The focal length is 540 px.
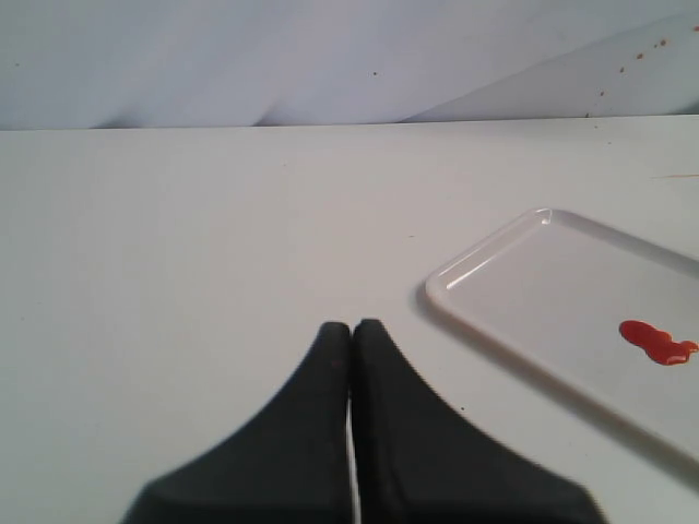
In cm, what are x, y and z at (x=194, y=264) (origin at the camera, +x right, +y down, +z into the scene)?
(-13.0, 2.3, 45.8)

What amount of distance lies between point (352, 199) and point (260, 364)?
23.3 cm

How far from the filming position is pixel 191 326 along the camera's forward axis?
0.39 meters

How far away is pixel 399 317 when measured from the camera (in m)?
0.40

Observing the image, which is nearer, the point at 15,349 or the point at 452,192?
the point at 15,349

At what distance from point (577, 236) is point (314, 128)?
36.7 cm

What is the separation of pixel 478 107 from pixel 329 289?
1.305ft

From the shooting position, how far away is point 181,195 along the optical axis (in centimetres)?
56.0

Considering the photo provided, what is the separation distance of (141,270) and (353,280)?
179mm

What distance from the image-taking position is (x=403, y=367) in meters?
0.10

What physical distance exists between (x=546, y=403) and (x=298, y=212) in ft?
0.95

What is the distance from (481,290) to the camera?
419mm

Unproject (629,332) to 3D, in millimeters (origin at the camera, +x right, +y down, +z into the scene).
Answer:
(195, 66, 375)

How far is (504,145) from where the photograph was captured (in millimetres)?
650

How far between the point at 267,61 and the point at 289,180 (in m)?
0.17

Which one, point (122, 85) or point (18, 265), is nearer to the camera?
point (18, 265)

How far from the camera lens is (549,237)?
480 mm

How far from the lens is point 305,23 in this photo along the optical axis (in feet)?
2.06

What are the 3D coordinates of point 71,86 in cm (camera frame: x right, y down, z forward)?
(-34.4, -18.8, 67.7)

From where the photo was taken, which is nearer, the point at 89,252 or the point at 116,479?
the point at 116,479

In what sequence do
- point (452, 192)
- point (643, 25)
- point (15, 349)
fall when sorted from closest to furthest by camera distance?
point (15, 349) → point (452, 192) → point (643, 25)

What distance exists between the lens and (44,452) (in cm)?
30.9

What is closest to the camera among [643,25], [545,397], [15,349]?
[545,397]
